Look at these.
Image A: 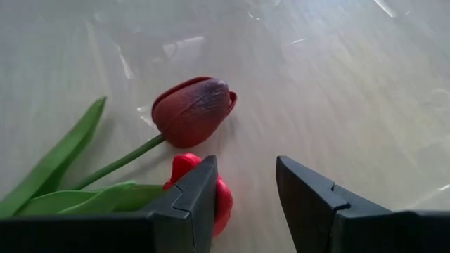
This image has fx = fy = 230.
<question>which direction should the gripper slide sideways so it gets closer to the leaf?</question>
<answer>Left.</answer>
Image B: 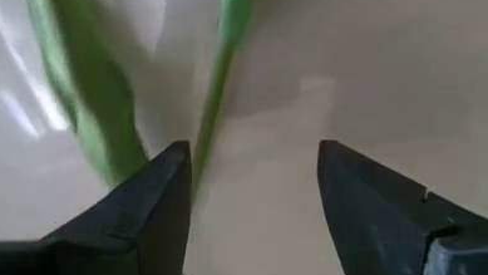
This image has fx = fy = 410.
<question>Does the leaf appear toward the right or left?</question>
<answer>Left.</answer>
